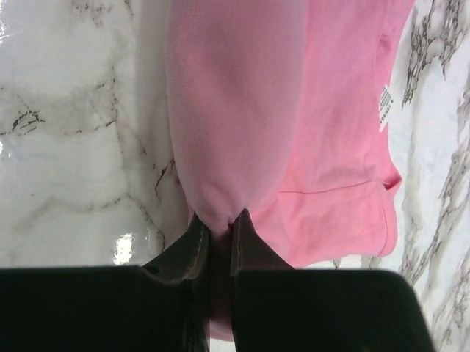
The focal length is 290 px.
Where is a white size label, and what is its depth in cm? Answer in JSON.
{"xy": [385, 105], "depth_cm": 23.1}
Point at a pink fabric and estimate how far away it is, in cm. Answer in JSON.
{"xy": [322, 180], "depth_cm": 20.8}
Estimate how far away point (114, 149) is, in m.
0.152
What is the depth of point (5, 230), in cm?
13.9
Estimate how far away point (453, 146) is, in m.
0.286
